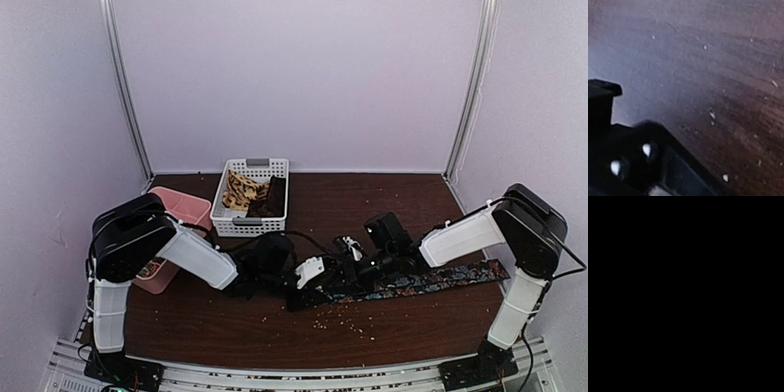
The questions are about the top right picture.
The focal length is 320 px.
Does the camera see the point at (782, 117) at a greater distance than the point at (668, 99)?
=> nope
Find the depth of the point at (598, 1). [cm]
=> 24.9
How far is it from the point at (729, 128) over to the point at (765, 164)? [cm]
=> 2.3
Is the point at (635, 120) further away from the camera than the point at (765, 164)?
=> yep
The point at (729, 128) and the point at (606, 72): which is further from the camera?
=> point at (606, 72)
